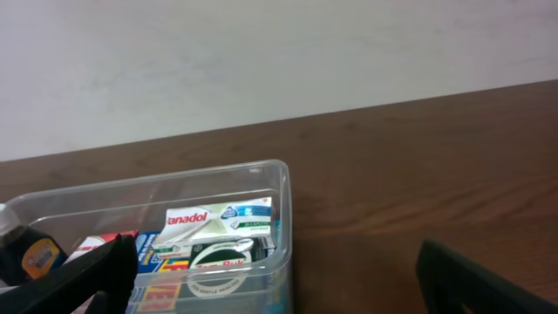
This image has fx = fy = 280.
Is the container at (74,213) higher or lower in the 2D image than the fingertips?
higher
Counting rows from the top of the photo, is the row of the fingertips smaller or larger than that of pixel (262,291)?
smaller
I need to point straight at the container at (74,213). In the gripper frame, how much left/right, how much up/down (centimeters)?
left by 23.9; down by 12.7
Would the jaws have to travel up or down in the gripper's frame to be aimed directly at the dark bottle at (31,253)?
down
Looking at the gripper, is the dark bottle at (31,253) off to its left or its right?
left
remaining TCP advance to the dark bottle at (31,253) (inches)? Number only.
6.5
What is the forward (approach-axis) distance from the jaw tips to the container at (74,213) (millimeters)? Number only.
199
